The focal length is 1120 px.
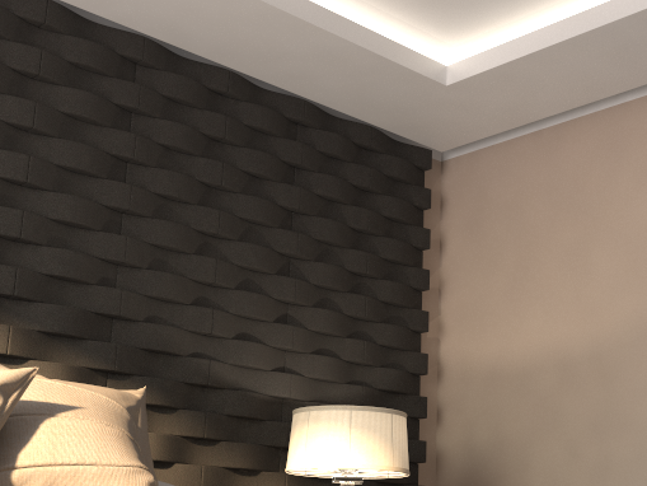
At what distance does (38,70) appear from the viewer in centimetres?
406

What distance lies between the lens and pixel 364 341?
15.9 feet

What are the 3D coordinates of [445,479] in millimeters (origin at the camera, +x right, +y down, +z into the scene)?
(560, 1084, 5083)

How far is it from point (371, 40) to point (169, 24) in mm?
776

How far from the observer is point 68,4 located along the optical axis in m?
4.30

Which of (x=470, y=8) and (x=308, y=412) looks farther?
(x=470, y=8)

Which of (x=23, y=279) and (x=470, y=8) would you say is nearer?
(x=23, y=279)

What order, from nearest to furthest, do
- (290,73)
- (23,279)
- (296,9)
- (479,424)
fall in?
(23,279) → (296,9) → (290,73) → (479,424)

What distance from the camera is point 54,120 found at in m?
4.08

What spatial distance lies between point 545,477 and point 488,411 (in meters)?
0.45

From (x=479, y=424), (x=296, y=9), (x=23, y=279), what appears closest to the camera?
(x=23, y=279)

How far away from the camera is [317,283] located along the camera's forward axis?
4759 mm

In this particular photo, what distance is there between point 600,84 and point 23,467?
2916 millimetres

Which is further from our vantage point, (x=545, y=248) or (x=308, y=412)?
(x=545, y=248)

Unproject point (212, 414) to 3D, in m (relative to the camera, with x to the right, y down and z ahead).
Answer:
(-0.42, 0.65, 4.28)

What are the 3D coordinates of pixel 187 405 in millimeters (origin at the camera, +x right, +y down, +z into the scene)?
(-506, 609, 4243)

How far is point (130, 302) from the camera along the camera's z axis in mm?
4135

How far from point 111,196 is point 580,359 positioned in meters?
2.02

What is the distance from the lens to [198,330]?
431 cm

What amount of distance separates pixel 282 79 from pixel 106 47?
78cm

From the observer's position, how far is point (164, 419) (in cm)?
417

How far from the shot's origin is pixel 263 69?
4.64 m

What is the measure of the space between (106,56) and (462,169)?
1.91 meters
